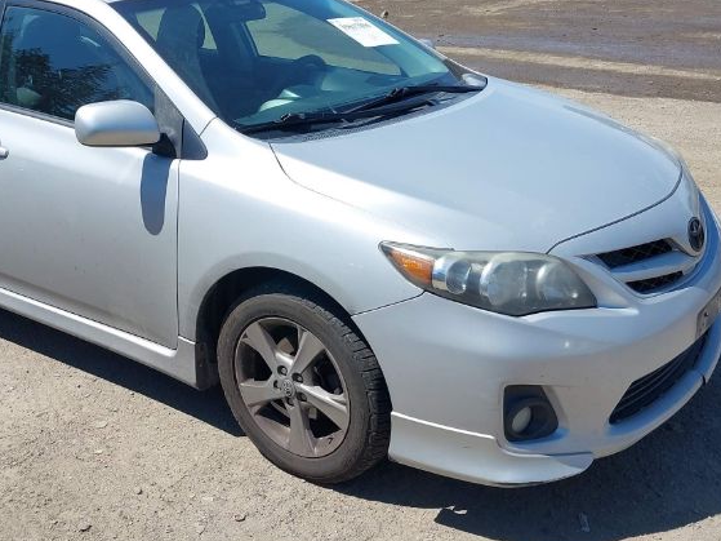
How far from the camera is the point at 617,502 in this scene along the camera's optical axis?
3.27 meters

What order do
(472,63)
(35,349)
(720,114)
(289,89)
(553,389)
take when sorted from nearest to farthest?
(553,389)
(289,89)
(35,349)
(720,114)
(472,63)

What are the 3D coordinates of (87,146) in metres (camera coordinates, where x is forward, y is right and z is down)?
(3.46, -1.04, -0.47)

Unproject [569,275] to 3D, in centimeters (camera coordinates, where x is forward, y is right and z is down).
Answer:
(290, 63, 1)

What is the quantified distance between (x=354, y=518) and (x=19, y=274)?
1832 mm

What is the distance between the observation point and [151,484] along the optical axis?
11.1 ft

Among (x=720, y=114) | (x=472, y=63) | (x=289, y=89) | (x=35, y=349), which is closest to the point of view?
(x=289, y=89)

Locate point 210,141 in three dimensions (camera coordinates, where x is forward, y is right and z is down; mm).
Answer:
(3314, -539, -464)

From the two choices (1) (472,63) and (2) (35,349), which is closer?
(2) (35,349)

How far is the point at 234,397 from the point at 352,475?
553mm

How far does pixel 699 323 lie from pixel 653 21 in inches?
622

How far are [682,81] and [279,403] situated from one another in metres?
9.09

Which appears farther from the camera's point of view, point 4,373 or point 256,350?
point 4,373

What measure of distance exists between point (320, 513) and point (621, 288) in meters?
1.25

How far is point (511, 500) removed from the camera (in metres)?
3.32

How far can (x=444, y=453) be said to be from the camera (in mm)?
2978

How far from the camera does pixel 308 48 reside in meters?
4.12

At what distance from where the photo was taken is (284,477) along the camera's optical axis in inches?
135

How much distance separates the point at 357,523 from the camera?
317 cm

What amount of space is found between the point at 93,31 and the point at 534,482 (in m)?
2.39

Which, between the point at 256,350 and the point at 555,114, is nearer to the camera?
the point at 256,350

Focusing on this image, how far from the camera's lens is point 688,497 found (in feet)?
10.8

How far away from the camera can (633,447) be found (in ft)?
11.7
